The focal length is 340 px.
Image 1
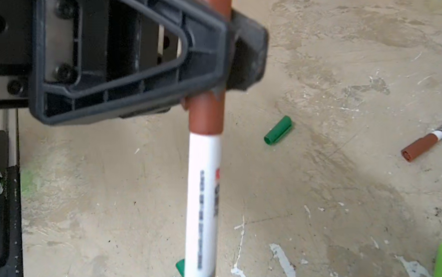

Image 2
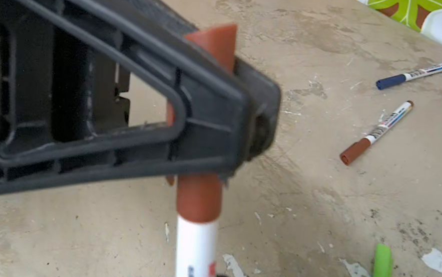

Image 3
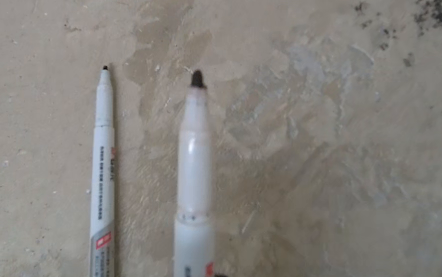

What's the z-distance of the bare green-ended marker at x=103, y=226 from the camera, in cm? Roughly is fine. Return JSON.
{"estimate_cm": 15}
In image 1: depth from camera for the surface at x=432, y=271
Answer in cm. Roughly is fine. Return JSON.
{"estimate_cm": 30}
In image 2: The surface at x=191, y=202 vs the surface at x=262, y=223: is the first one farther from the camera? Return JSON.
{"estimate": false}
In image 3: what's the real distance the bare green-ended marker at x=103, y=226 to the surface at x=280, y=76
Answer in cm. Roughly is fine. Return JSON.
{"estimate_cm": 10}
